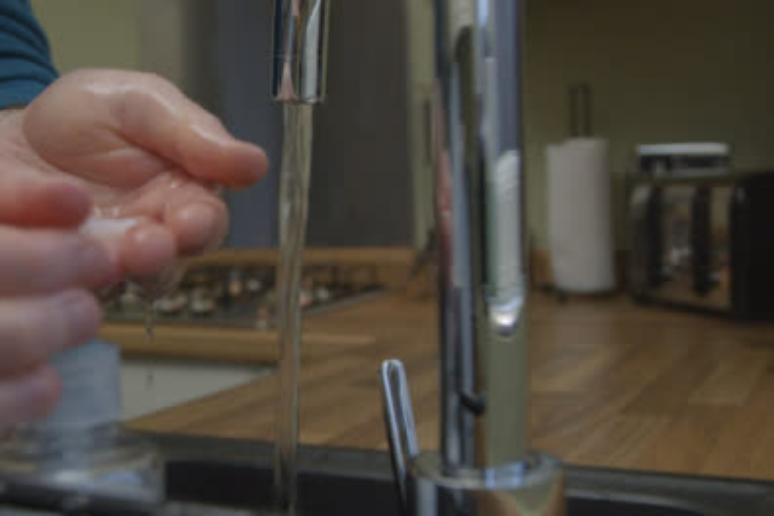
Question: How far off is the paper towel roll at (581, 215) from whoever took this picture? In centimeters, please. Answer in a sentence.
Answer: Looking through the camera, the paper towel roll at (581, 215) is about 210 cm away.

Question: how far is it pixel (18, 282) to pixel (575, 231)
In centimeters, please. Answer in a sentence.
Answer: Measured point to point, pixel (18, 282) and pixel (575, 231) are 161 cm apart.

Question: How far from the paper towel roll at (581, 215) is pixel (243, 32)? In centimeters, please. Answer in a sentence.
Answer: The direct distance between pixel (243, 32) and the paper towel roll at (581, 215) works out to 72 cm.

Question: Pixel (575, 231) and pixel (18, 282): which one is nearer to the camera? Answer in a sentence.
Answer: Between pixel (575, 231) and pixel (18, 282), the one closer to the camera is pixel (18, 282).

